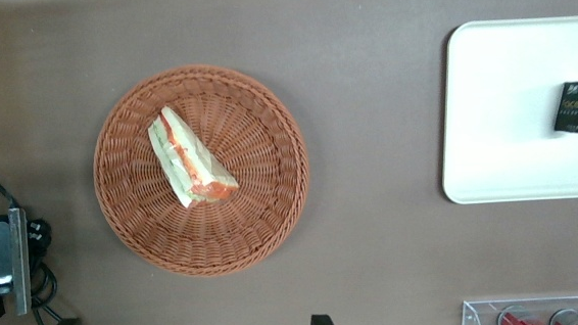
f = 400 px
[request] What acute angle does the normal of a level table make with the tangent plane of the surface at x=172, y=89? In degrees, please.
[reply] 32°.
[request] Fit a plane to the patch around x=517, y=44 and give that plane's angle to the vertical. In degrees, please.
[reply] 90°.
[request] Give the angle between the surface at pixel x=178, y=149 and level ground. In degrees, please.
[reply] 41°.
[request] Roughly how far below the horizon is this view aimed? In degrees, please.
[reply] 78°.
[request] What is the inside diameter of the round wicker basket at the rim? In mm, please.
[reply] 275 millimeters.
